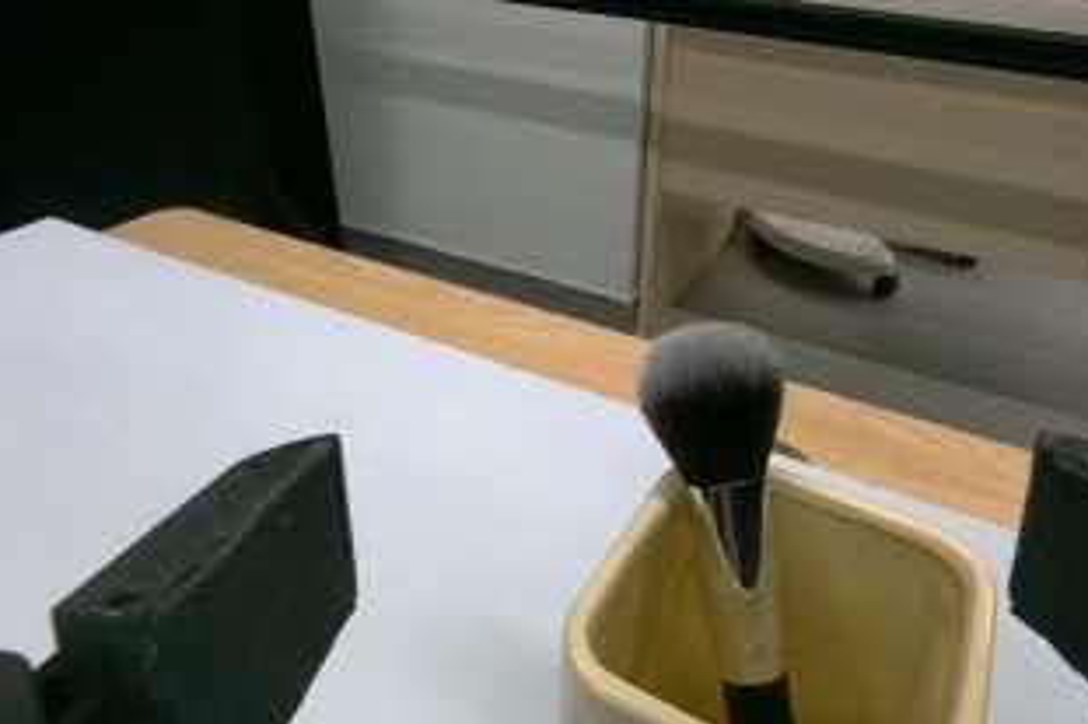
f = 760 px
Which way, left or right, should you tell someone standing in front of the camera and facing it to turn so the stiff metal ferrule is straight ahead?
left
Which edge of the photo, right or left, is the stiff metal ferrule farther from?
left
